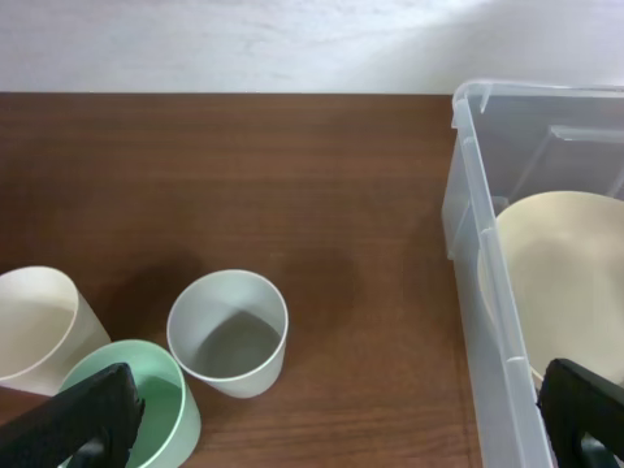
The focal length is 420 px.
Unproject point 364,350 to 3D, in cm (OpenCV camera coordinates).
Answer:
(4.4, 9.7, 35.0)

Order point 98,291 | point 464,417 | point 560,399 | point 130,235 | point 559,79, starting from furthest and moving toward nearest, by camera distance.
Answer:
1. point 559,79
2. point 130,235
3. point 98,291
4. point 464,417
5. point 560,399

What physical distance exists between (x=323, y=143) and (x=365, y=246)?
5.94 inches

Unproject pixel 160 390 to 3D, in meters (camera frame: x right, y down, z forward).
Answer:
(-0.111, 0.116, 0.320)

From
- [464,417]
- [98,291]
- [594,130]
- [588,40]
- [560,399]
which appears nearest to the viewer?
[560,399]

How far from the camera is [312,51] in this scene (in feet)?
1.650

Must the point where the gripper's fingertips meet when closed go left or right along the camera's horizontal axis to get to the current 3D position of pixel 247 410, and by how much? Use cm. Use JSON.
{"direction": "left", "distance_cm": 5.5}

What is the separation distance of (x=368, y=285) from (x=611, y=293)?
0.209 metres

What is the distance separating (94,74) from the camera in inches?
21.28

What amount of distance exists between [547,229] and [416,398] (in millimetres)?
192

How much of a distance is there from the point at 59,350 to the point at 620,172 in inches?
19.20

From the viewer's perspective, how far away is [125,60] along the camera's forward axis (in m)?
0.524

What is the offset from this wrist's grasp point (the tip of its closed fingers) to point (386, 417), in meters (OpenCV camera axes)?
(0.051, 0.107, 0.224)

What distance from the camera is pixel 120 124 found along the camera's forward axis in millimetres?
524

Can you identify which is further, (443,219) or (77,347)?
(443,219)

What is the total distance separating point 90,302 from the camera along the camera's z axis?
0.385 m

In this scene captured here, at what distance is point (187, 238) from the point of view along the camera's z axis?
1.386ft

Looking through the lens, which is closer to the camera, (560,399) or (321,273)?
(560,399)

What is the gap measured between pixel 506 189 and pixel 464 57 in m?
0.196

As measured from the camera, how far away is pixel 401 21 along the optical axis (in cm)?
46.9

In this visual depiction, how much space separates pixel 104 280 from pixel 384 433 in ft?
0.913

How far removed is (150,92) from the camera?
0.557 meters

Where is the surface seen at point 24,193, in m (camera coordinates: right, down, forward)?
(-0.301, -0.043, 0.464)

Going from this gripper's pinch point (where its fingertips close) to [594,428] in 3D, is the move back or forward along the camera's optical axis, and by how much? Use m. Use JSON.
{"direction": "back", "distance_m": 0.022}

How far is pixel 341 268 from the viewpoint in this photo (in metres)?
0.397

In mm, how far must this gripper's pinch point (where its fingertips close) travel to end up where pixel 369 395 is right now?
255

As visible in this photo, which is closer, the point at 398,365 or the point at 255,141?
the point at 398,365
